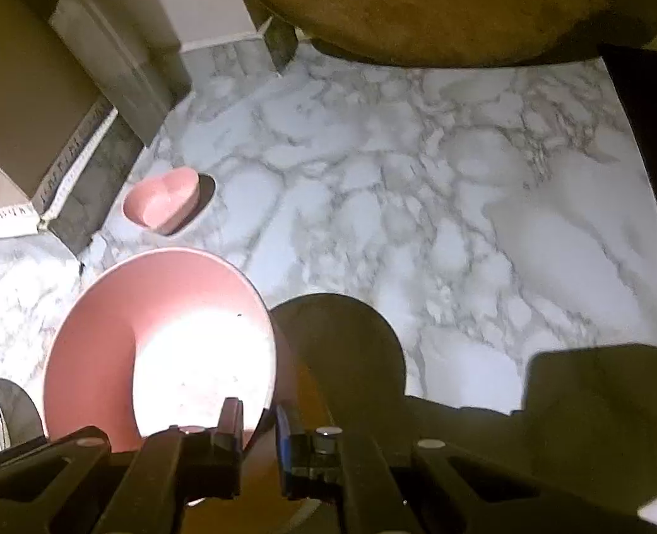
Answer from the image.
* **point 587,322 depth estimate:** 26.2 cm
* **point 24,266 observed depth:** 41.3 cm
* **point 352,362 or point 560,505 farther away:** point 352,362
